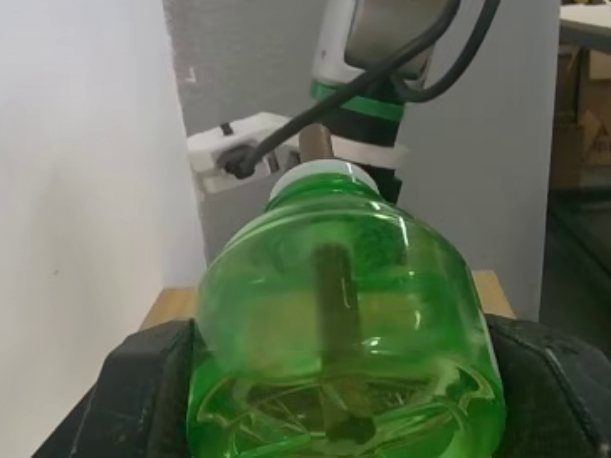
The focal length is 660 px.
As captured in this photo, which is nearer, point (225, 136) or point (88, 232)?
point (225, 136)

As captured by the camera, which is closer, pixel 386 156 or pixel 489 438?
pixel 489 438

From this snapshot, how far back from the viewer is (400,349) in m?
0.077

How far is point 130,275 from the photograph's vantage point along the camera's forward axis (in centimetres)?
51.7

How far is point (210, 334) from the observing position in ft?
0.287

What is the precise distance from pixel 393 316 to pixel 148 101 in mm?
543

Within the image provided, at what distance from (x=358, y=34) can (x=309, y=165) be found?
0.720 feet

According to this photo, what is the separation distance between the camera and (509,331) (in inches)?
3.43

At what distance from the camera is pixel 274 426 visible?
0.269 ft

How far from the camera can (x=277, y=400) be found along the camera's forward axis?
0.080 m

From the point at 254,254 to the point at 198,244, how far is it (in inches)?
24.97

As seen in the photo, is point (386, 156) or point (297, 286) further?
point (386, 156)

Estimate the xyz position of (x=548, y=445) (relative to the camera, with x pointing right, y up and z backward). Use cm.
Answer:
(2.7, -2.4, -7.2)

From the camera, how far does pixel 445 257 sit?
0.093m

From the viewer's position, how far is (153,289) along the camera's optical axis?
0.573m

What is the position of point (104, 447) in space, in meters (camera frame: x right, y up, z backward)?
(-0.020, -0.022, -0.064)

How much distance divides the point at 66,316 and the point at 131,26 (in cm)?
26.9

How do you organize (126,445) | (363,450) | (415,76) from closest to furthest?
(126,445)
(363,450)
(415,76)

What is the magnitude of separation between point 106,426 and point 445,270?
4.8 centimetres

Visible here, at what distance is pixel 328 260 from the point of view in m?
0.088

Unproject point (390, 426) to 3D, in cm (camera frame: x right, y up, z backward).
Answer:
(1.1, -2.5, -8.2)

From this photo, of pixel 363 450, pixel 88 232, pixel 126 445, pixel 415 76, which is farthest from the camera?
pixel 88 232

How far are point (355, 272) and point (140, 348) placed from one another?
3.0 centimetres
